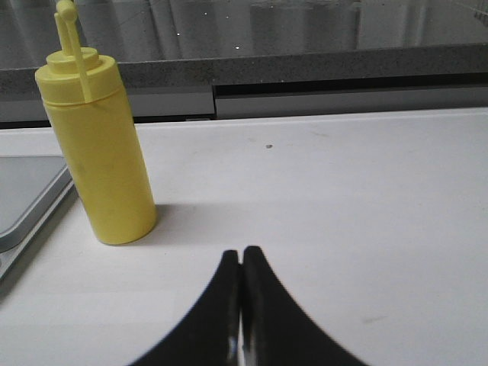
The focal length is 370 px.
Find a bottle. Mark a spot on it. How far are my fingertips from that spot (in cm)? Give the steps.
Where the fingertips would meet: at (251, 277), depth ≈ 11.7 cm
Bottle: at (84, 94), depth ≈ 27.5 cm
Ahead = object depth - fingertip depth = 27.5 - 11.7 = 15.8 cm
Right of the fingertips ≈ -11.7 cm
Down from the fingertips ≈ -9.0 cm
Straight-line distance = √(ahead² + right² + down²) = √(15.8² + (-11.7)² + (-9.0)²) = 21.6 cm
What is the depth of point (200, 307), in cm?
8.0
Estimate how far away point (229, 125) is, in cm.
56.7
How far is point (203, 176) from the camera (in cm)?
45.3
